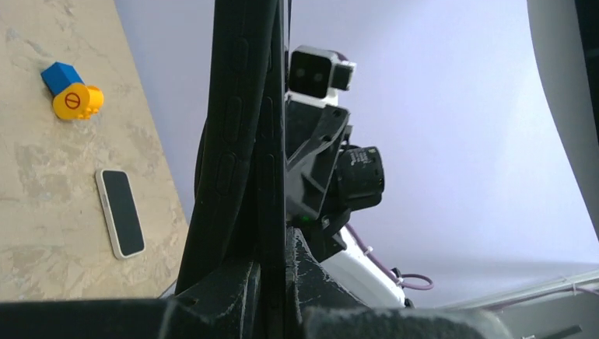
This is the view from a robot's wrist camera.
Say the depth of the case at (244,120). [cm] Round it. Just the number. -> 9
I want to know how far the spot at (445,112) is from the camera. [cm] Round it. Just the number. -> 78
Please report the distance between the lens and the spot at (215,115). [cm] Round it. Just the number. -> 9
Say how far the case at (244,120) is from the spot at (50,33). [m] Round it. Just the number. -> 0.62
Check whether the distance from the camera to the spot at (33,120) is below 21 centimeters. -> No
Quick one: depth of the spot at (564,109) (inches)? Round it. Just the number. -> 73
